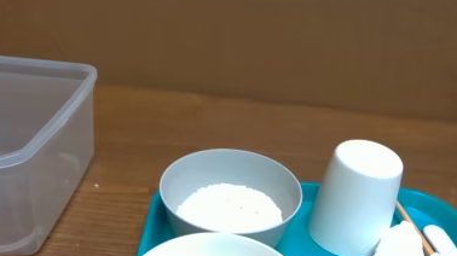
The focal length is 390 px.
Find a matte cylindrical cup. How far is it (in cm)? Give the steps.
Pixel: (350, 222)
Endpoints: (340, 255), (372, 143)
Span in the image = √((372 − 340)² + (255 − 143)²) = 116 px
True span ≈ 9.9 cm
Distance = focal length × true span ÷ span in the image = 390 × 9.9 ÷ 116 = 33.3 cm
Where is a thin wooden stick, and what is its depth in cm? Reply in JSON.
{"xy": [406, 217], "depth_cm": 36.9}
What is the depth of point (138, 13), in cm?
55.3
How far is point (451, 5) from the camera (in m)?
0.534
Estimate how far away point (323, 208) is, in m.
0.338
